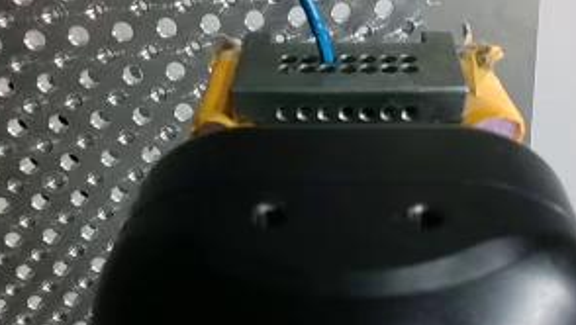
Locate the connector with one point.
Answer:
(349, 83)

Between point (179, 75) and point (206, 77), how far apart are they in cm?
1.3

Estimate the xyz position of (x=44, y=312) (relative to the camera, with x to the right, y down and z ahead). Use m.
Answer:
(-0.136, 0.084, 0.339)

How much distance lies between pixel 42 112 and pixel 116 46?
5.1cm

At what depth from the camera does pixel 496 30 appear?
27.7cm

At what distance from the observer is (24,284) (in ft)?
1.090

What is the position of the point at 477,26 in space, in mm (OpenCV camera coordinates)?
(90, -65, 277)

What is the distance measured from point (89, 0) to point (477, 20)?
18.0 cm

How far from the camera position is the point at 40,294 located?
1.098ft

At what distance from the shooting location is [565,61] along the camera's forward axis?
569 millimetres

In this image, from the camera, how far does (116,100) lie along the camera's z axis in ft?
0.970

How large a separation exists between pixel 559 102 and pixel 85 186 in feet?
1.660

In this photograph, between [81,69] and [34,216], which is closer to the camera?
[81,69]

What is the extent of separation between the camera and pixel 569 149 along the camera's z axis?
26.43 inches

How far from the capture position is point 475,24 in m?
0.276

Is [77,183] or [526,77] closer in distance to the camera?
[526,77]

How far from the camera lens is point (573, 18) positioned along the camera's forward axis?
1.742ft

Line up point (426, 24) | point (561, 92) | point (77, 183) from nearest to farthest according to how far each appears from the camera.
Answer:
point (426, 24)
point (77, 183)
point (561, 92)
